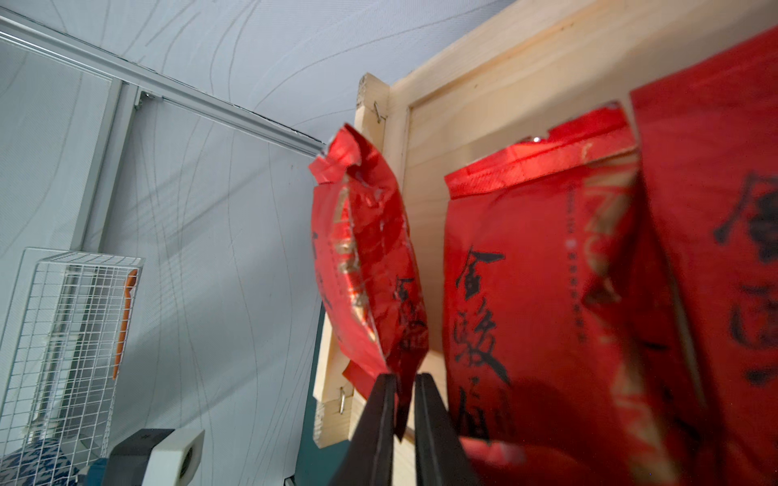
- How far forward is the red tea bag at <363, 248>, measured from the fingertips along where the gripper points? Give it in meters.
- 0.009 m
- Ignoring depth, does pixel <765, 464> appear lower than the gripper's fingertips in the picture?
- yes
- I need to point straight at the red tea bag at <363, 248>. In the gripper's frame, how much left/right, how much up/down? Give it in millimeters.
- left 11 mm, then up 48 mm
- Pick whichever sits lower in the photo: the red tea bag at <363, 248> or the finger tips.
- the finger tips
